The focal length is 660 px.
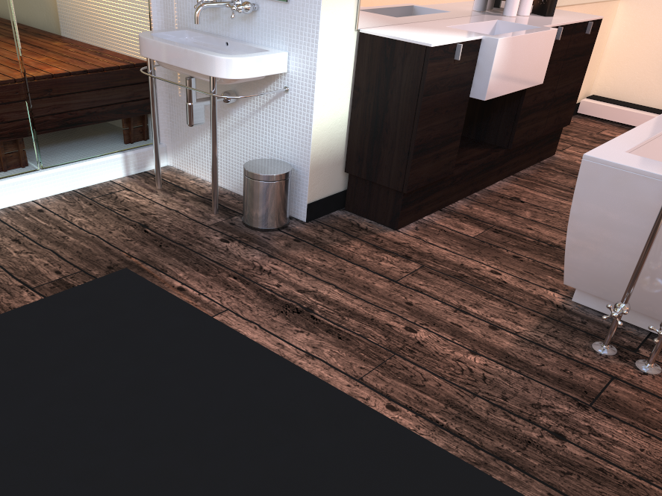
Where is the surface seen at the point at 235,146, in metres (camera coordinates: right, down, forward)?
(-0.47, -0.50, 3.29)

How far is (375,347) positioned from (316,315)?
0.27 metres

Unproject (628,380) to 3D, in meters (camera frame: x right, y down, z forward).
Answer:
(1.01, 0.45, 2.22)

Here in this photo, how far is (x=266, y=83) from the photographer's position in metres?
3.01

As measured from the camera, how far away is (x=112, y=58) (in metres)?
3.24

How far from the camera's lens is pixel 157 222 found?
3.04 meters

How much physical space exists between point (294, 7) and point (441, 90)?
2.32ft

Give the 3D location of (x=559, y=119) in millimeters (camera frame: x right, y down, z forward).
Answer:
(1410, -790, 4141)

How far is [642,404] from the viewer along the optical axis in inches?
82.9

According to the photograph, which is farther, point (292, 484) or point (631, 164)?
point (631, 164)

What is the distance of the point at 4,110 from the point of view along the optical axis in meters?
2.92

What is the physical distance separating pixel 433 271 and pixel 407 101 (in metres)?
0.73

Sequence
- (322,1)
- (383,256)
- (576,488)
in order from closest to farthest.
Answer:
(576,488), (322,1), (383,256)

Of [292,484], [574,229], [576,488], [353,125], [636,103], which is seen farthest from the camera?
[636,103]

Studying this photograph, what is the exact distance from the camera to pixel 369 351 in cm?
225

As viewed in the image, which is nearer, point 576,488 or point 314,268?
point 576,488

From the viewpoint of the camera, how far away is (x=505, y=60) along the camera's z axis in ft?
10.1

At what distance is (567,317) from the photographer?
255cm

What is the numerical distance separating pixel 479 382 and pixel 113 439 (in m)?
1.62

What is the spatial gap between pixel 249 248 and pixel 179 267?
33 centimetres

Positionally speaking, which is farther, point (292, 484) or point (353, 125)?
point (353, 125)

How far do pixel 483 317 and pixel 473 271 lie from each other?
0.36 m

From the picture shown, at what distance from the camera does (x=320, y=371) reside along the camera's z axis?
2.13m
